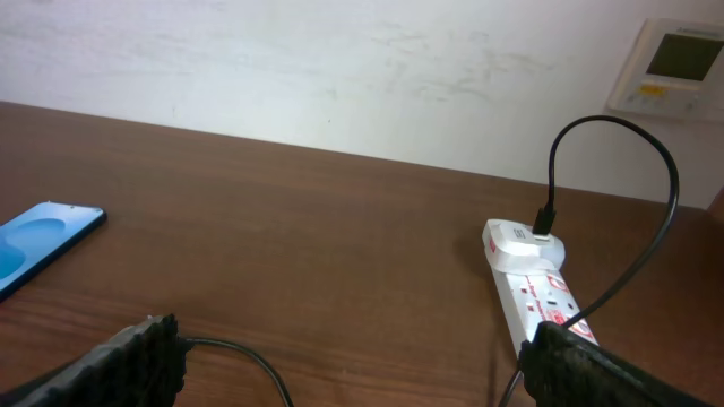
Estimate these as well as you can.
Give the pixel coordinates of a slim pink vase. I don't see any slim pink vase in this image.
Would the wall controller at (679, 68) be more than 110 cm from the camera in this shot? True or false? False.
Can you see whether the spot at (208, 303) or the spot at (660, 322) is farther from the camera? The spot at (660, 322).
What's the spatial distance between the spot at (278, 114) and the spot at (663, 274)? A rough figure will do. 58 cm.
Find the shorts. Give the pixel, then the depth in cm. I don't see any shorts in this image.
